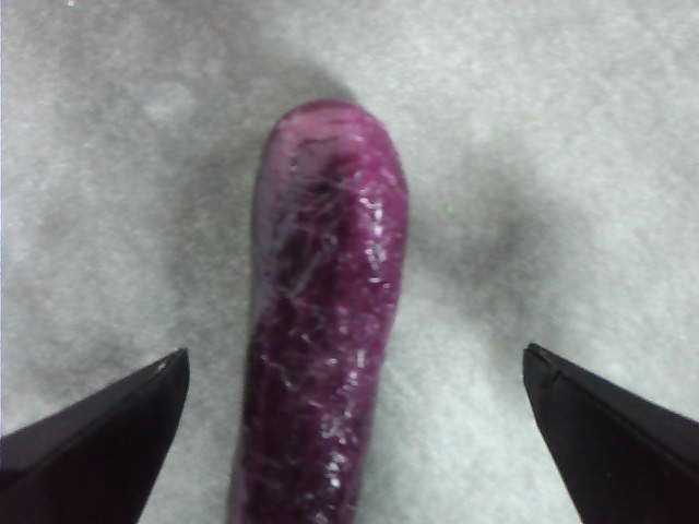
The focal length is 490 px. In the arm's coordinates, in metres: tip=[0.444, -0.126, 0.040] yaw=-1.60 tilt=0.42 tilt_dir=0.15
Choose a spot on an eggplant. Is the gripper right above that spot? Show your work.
Eggplant: at (322, 329)
Going straight down, the gripper lands at: (357, 362)
Offset right in the picture ≈ -0.007 m
Offset up in the picture ≈ 0.011 m
Picture right, in the arm's axes = (cos(yaw), sin(yaw)) = (cos(-1.60), sin(-1.60)) = (-0.029, -1.000)
Picture up, in the arm's axes = (-sin(yaw), cos(yaw)) = (1.000, -0.029)
Move = offset right * picture right + offset up * picture up = -0.007 * (-0.029, -1.000) + 0.011 * (1.000, -0.029) = (0.011, 0.007) m
New position = tip + move = (0.444, -0.126) + (0.011, 0.007) = (0.455, -0.119) m
Distance to move = sqrt(0.011^2 + 0.007^2) = 0.013 m
Lined up (within 0.02 m)? 0.013 < 0.02, so yes
